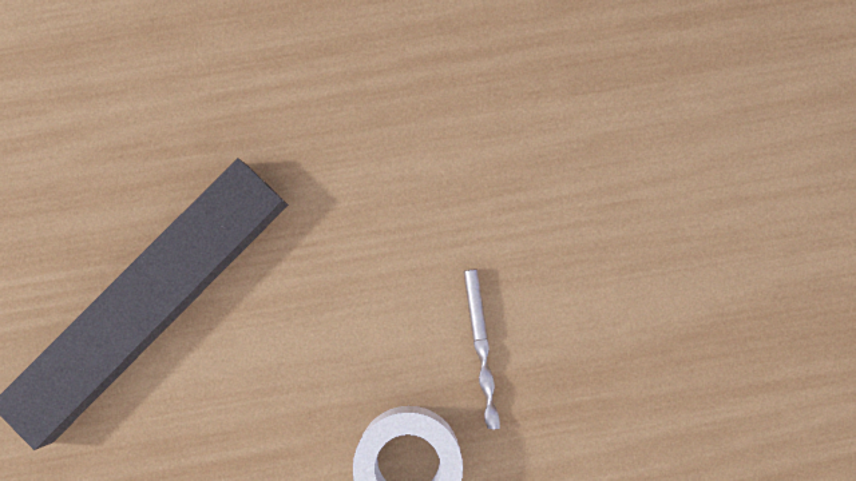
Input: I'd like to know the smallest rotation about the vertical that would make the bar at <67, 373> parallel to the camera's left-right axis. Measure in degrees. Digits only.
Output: 46
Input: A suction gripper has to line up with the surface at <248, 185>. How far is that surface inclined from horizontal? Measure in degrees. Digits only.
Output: 0
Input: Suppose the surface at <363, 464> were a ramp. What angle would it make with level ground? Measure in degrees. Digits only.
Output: 0
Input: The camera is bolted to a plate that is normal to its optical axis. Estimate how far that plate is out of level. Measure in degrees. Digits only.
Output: 5
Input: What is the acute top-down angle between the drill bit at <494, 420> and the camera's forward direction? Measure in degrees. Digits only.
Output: 10
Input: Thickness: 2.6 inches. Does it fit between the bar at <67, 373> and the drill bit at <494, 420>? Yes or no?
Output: Yes.
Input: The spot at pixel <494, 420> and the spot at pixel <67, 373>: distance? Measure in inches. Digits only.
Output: 8.3
